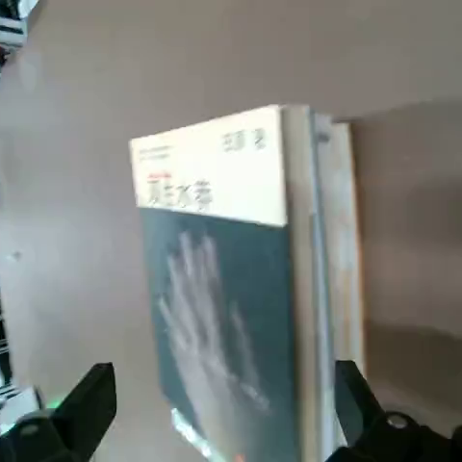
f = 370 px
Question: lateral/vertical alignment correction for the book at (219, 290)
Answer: 0.8 cm to the left and 1.5 cm up

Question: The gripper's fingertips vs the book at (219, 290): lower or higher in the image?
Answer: lower

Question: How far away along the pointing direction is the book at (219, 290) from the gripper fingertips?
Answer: 6.1 cm

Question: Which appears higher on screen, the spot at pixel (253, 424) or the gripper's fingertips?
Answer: the gripper's fingertips

